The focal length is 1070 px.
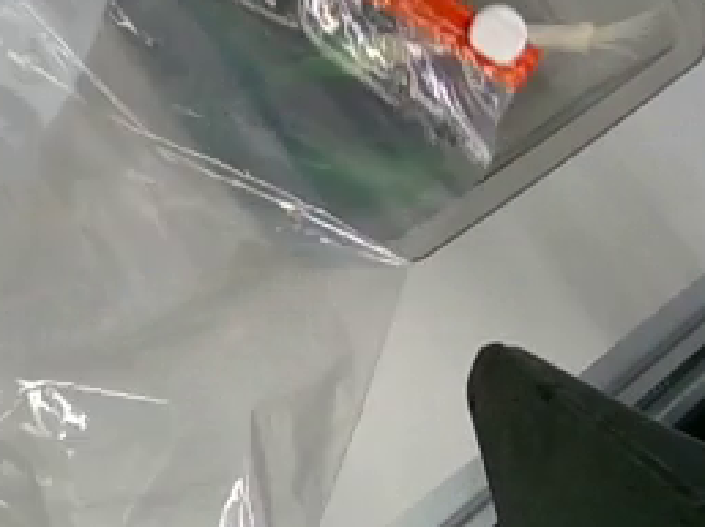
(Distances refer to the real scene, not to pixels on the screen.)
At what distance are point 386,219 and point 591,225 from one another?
146mm

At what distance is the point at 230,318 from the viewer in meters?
0.515

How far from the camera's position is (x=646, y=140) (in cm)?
70.1

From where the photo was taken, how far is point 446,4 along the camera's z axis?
278mm

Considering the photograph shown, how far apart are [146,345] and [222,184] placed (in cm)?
9.6

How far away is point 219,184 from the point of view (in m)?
0.536

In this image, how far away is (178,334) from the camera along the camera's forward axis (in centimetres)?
49.9

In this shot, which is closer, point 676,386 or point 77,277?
point 77,277

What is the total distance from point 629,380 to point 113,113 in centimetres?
32.6

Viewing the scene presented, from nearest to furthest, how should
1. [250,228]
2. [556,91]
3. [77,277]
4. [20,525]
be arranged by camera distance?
[20,525]
[77,277]
[250,228]
[556,91]

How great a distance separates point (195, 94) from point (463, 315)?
0.184 m

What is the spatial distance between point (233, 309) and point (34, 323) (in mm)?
99

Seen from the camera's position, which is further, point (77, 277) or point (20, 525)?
point (77, 277)

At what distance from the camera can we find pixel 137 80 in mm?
534

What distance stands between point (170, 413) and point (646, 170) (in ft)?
1.170

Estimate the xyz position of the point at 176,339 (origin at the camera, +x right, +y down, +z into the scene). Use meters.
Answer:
(-0.083, 0.036, 0.497)

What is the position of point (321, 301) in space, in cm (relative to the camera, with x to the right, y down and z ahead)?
(-1.7, 1.9, 54.2)

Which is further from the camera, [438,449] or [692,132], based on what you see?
[692,132]

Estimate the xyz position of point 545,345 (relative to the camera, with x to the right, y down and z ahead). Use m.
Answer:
(0.102, 0.044, 0.603)

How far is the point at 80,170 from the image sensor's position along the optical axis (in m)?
0.502

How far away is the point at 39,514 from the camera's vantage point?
43.9 centimetres

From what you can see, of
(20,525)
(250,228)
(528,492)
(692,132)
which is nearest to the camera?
(528,492)

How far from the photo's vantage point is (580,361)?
0.612 meters
